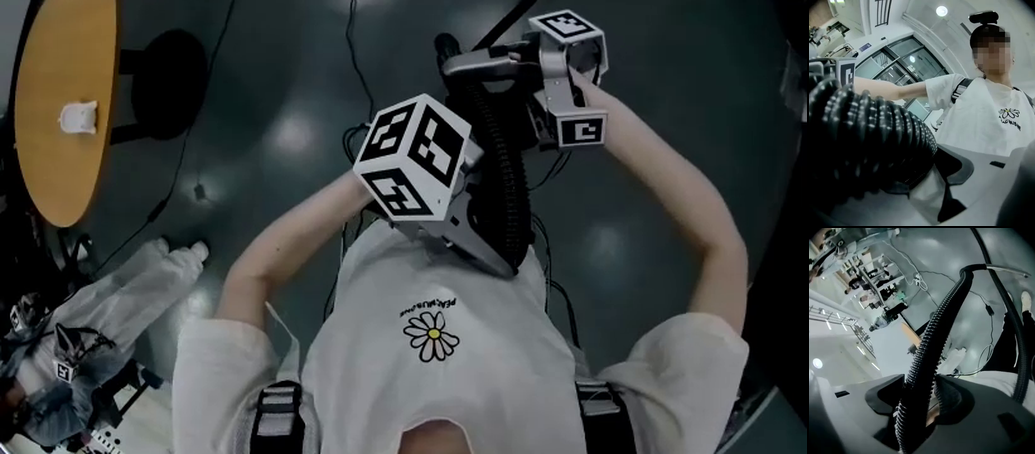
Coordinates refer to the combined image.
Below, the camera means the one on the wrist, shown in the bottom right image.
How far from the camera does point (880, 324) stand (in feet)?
6.741

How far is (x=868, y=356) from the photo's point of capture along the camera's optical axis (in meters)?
6.134

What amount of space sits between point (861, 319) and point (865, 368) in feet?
14.664

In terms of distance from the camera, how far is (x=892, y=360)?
3.634 meters

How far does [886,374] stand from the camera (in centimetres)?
353.5

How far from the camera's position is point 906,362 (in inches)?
152.56

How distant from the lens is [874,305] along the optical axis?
2.143 m

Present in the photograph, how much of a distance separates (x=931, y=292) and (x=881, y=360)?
4029 mm

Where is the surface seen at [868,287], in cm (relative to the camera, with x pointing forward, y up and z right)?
(110.9, 136.0, -132.7)

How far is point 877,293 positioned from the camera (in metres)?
1.131

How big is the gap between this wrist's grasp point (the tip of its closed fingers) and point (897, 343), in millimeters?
3882

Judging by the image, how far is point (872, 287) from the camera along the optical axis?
102.1cm

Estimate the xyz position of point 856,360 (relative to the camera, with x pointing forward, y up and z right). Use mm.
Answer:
(4431, -1791, -5927)

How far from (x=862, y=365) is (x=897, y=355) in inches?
176.96

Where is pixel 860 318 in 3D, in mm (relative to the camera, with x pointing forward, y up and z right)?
(3748, 1741, -4580)

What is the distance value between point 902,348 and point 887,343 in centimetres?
91.2

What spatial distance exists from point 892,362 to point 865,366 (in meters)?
4.135

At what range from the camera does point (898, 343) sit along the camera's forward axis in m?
3.726

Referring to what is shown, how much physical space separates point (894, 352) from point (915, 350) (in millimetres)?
1287

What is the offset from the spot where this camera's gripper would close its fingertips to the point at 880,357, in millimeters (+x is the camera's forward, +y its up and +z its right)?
(3330, -938, -2386)
